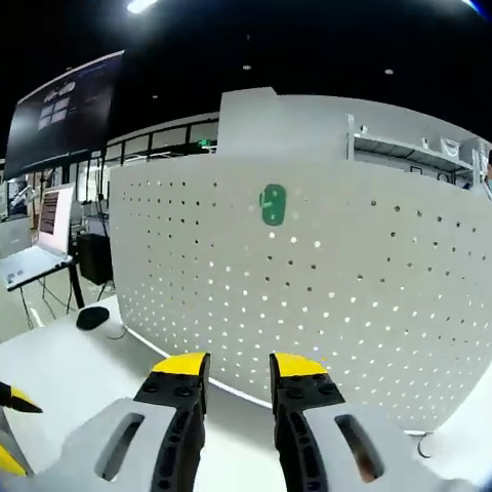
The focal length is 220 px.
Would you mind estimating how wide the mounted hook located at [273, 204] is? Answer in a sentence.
To grasp the mounted hook located at [273, 204], the gripper must open about 28 millimeters.
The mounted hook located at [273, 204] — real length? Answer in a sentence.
Lengthwise, the mounted hook located at [273, 204] comes in at around 46 millimeters.
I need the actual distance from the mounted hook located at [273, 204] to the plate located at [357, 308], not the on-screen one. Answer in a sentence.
Between the mounted hook located at [273, 204] and the plate located at [357, 308], the distance is 146 millimeters.
